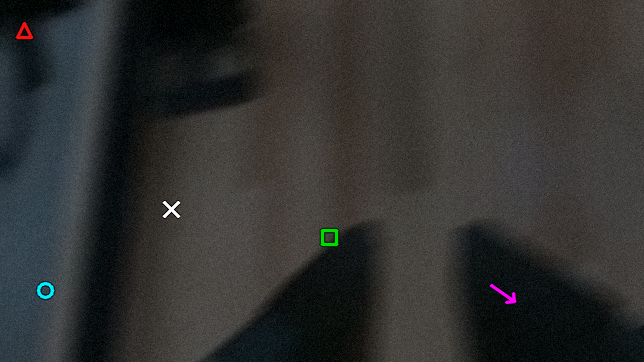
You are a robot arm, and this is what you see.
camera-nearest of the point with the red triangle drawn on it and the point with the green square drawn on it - the point with the red triangle drawn on it
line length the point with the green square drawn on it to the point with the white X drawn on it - 3.9 in
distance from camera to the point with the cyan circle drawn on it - 53.3 in
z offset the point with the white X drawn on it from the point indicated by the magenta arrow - 14.0 in
